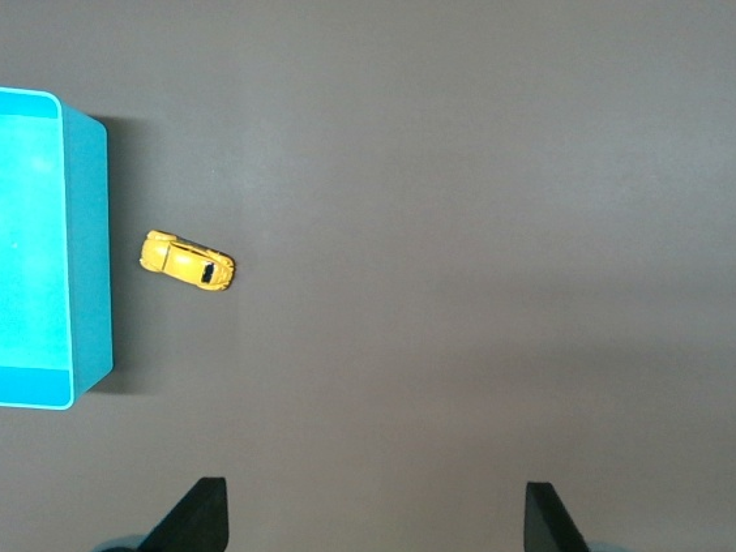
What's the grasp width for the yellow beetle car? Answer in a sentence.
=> The yellow beetle car has a width of 1.8 inches.
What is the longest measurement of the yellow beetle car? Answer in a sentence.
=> Based on the photo, the length of the yellow beetle car is estimated at 4.2 inches.
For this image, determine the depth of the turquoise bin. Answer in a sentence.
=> In this image, the depth of the turquoise bin is roughly 24.3 inches.
